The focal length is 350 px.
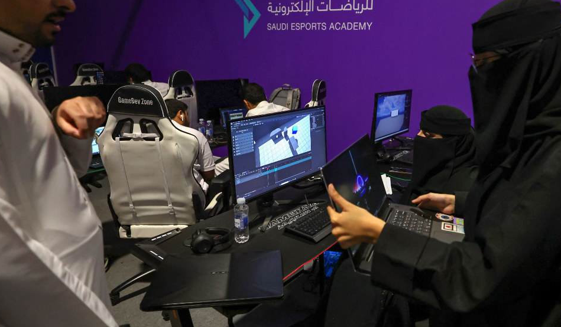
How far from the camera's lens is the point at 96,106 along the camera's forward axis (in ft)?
2.64

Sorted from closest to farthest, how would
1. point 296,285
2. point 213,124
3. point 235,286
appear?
point 235,286 < point 296,285 < point 213,124

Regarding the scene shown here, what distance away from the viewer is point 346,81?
428 centimetres

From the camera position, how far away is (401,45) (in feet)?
12.5

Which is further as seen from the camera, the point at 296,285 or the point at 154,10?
the point at 154,10

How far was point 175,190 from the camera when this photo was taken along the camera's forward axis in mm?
2230

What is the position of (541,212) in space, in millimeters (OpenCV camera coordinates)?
(595, 111, 797)

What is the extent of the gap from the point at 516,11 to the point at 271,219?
1236 mm

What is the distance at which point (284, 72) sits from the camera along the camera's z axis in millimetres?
4766

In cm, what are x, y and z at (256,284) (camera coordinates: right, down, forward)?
(-8, 40, 118)

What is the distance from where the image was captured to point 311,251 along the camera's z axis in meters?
1.43

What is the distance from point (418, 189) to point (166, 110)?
4.89 ft

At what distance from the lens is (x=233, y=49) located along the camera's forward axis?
5.16 metres

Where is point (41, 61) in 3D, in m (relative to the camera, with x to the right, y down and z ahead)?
(-5.35, -2.28, 7.83)

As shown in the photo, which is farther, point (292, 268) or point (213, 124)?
point (213, 124)

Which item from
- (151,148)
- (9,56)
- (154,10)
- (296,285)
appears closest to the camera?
(9,56)

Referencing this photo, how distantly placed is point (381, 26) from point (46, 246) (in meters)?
3.95

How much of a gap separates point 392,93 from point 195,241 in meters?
2.17

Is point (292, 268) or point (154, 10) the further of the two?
point (154, 10)

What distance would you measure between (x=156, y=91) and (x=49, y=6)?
4.47 ft

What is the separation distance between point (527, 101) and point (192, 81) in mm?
3971

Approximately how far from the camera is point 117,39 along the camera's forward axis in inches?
261

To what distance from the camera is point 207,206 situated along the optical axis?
8.14ft
